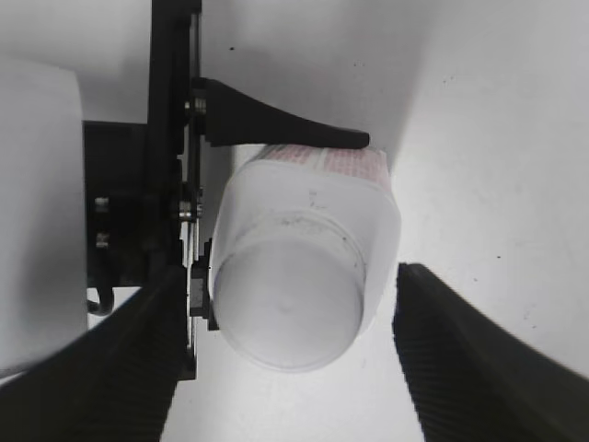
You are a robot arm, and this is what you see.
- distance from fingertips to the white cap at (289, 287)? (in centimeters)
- approximately 0.9 cm
